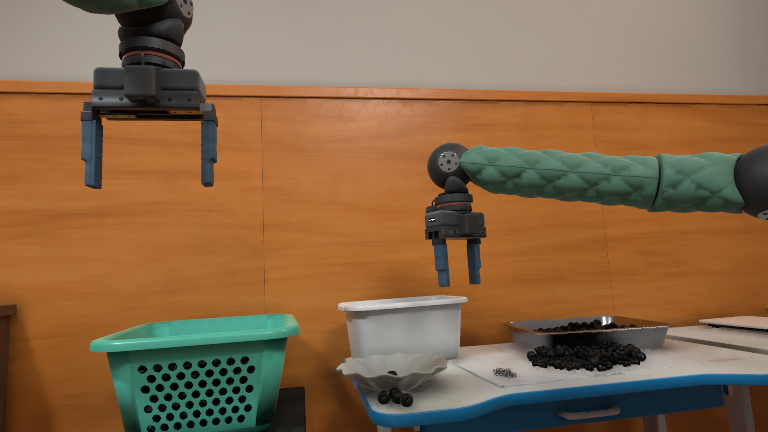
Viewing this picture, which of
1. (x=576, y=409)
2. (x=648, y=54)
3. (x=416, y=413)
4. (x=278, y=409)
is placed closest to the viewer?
(x=416, y=413)

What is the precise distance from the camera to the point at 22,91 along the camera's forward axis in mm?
1053

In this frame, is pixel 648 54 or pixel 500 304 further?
pixel 648 54

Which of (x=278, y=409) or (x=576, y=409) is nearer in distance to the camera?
(x=576, y=409)

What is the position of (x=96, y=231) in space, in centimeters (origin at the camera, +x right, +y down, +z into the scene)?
(-64.5, 3.5, 104.8)

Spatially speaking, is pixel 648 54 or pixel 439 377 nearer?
pixel 439 377

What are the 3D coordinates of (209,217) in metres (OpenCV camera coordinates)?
(-0.409, 0.004, 1.094)

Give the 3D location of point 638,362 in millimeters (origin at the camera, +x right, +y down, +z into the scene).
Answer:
(444, 255, 814)

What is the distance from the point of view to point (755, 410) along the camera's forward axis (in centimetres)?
127.4

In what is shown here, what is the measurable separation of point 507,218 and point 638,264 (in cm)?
39.3

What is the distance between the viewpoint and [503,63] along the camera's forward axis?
1.295 meters

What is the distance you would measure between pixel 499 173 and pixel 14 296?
1042 millimetres

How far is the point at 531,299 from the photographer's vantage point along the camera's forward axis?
1.205m

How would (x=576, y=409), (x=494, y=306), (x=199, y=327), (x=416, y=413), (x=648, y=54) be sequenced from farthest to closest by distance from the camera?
1. (x=648, y=54)
2. (x=494, y=306)
3. (x=199, y=327)
4. (x=576, y=409)
5. (x=416, y=413)

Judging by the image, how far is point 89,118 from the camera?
51.8 cm

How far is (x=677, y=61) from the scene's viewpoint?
1.397m

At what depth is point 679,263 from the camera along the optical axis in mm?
1294

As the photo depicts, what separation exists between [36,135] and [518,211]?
1165 millimetres

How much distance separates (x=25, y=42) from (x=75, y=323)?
0.662m

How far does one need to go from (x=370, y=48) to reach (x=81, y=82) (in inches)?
27.29

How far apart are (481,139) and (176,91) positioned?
0.869 meters

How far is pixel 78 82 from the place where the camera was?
1.076m

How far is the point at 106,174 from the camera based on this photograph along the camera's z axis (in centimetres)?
106.7
